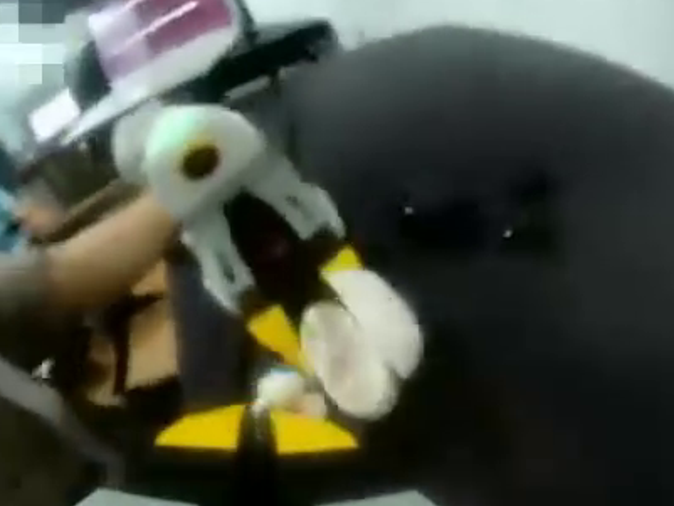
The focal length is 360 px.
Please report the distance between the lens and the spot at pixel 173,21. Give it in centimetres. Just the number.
58.7
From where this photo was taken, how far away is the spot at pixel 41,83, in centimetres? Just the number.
167.9
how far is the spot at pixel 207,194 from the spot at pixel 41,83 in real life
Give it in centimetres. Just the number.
274.5
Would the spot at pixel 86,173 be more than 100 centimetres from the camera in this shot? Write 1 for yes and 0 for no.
1
